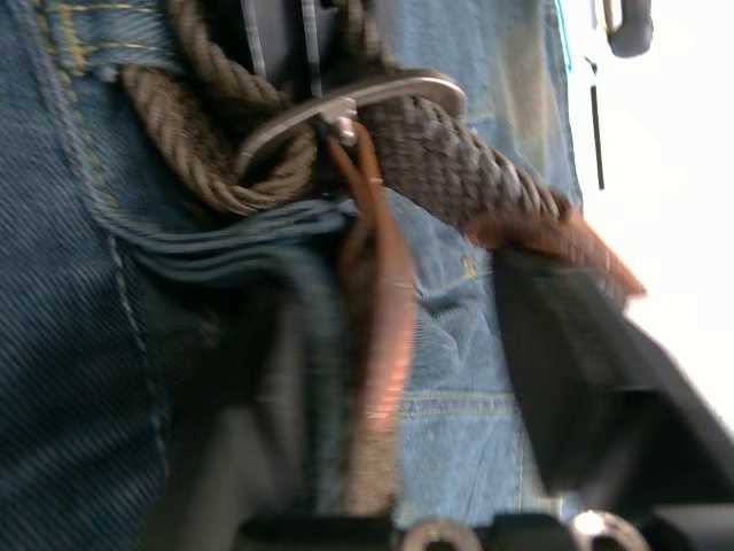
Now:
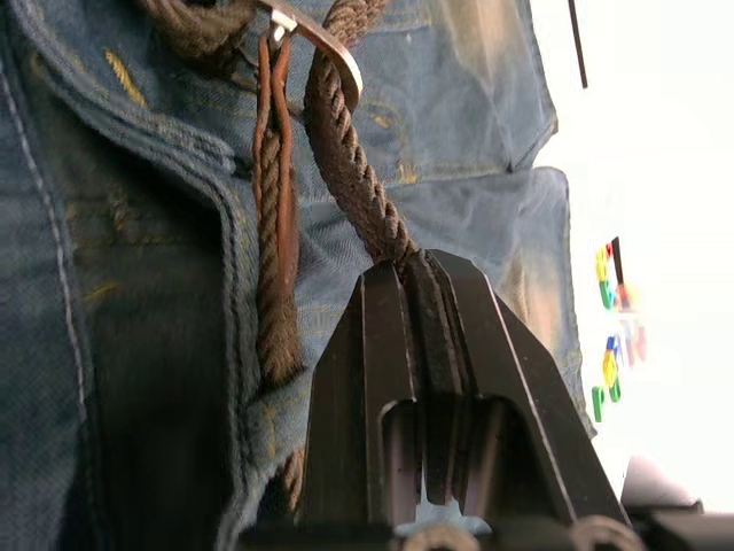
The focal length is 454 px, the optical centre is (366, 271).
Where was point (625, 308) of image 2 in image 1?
hidden
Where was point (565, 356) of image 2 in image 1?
hidden
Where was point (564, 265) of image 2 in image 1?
hidden
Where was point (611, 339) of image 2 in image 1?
hidden
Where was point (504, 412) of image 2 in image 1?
on the gripper
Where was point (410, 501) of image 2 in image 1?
on the gripper
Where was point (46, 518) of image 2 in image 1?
out of view
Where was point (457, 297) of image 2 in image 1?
on the gripper
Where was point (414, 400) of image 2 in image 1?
on the gripper
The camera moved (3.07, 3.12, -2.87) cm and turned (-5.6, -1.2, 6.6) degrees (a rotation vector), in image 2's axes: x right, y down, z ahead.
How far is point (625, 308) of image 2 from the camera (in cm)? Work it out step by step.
Same point in image 1: hidden, so can't triangulate
Estimated depth ≈ 65.8 cm
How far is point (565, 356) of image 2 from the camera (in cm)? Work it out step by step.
Same point in image 1: hidden, so can't triangulate
Estimated depth ≈ 44.9 cm
